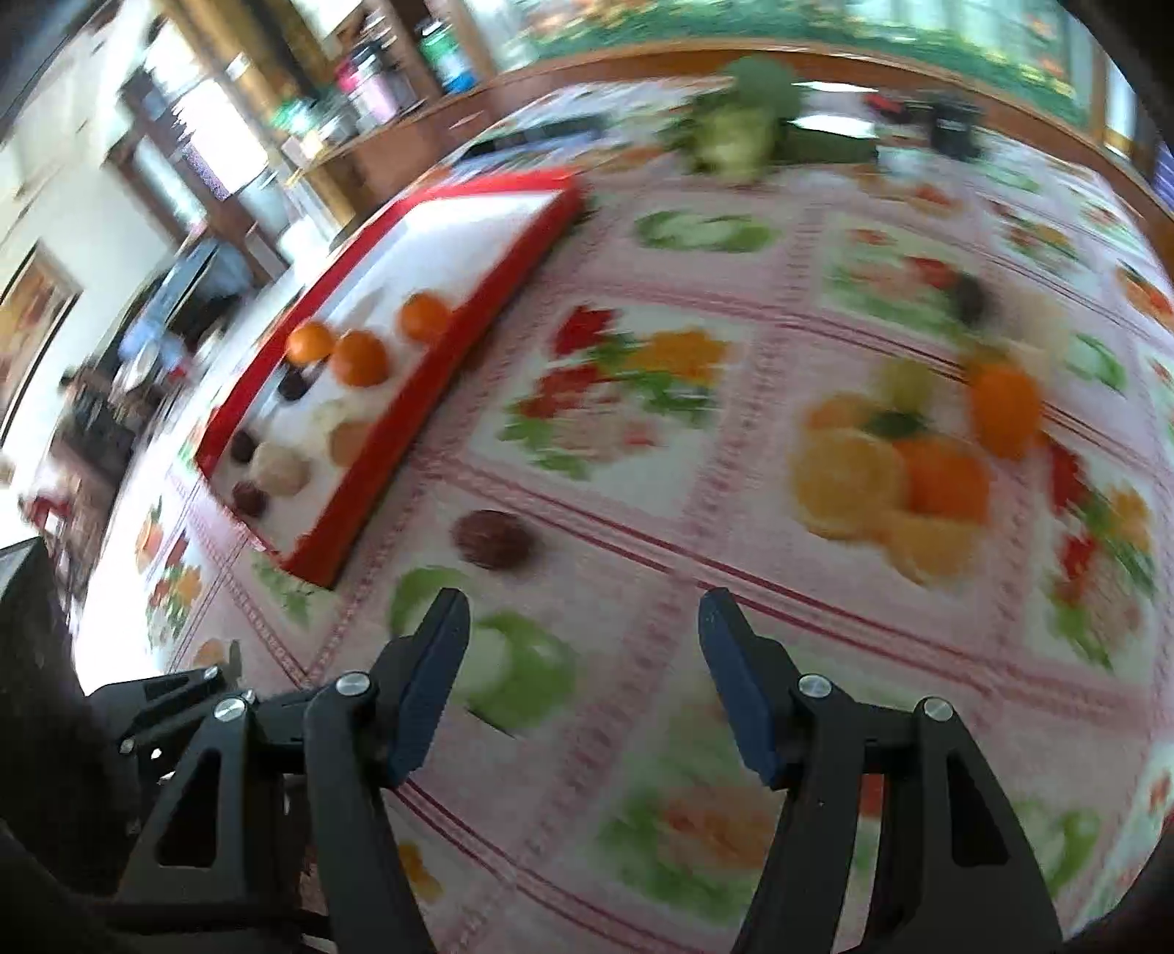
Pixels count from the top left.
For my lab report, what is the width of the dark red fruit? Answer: The breadth of the dark red fruit is about 22 mm.
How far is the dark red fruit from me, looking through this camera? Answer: The estimated depth of the dark red fruit from the camera is 158 mm.
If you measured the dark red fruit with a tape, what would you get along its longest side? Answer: Tip to tip, the dark red fruit measures about 34 mm.
